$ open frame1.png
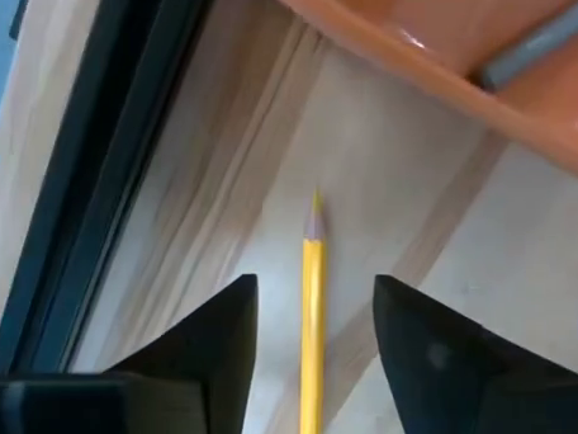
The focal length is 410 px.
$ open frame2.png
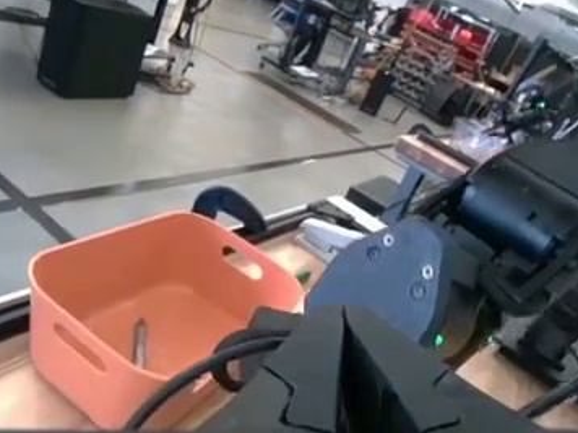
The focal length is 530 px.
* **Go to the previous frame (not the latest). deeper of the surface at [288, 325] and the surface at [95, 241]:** The surface at [288, 325].
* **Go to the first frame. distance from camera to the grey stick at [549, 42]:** 11.3 cm.
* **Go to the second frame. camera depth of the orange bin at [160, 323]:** 46.7 cm.
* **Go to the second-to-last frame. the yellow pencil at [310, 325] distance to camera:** 13.5 cm.
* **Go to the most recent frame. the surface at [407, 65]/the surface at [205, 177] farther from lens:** The surface at [407, 65].
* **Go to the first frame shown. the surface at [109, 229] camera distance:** 11.1 cm.
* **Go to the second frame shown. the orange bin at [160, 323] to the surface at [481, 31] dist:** 520.6 cm.
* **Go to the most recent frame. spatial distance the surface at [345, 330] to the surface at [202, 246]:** 43.1 cm.
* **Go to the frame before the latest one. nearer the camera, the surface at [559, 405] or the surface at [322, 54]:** The surface at [559, 405].
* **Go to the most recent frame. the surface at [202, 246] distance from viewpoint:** 51.0 cm.
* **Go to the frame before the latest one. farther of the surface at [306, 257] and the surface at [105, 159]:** The surface at [306, 257].
